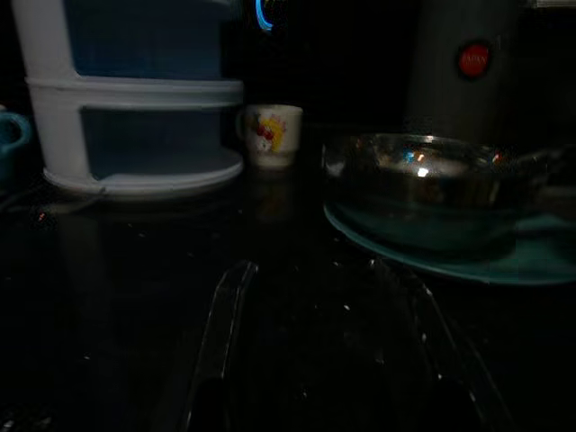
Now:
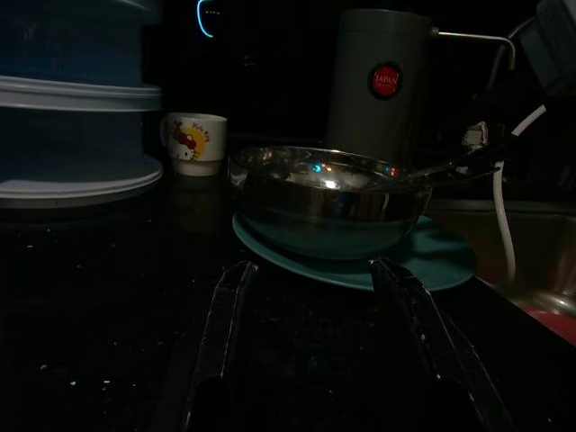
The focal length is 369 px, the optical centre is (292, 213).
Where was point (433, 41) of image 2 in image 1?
[526, 13]
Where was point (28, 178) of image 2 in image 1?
[127, 173]
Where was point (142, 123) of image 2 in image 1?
[219, 117]
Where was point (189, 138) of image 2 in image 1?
[267, 129]
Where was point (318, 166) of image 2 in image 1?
[410, 152]
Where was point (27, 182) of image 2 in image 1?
[127, 176]
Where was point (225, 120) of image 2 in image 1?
[301, 110]
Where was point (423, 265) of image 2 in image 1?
[531, 256]
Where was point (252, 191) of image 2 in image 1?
[348, 179]
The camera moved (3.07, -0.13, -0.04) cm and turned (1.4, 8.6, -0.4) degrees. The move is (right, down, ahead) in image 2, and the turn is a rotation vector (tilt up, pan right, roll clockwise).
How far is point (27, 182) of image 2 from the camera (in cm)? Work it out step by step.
Match in image 1: (127, 176)
Lens distortion: small
Without the rotation = (127, 176) rotated by (-1.4, -8.6, 0.4) degrees = (56, 181)
Disparity in x = 56 − 27 = 29 px
Pixels from centre = 56 − 292 = -236 px
Depth = (focal length × move right − pixels from centre × move ahead) ÷ disparity = (369 × 3.07 − (-236) × (-0.04)) ÷ 29 = (1132.83 − 9.44) ÷ 29 = 1123.39 ÷ 29 = 38.7 cm
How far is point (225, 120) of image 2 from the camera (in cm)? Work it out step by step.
Match in image 1: (301, 110)
Lens distortion: small
Without the rotation = (301, 110) rotated by (-1.4, -8.6, 0.4) degrees = (246, 119)
Disparity in x = 246 − 225 = 21 px
Pixels from centre = 246 − 292 = -46 px
Depth = (focal length × move right − pixels from centre × move ahead) ÷ disparity = (369 × 3.07 − (-46) × (-0.04)) ÷ 21 = (1132.83 − 1.84) ÷ 21 = 1130.99 ÷ 21 = 53.9 cm
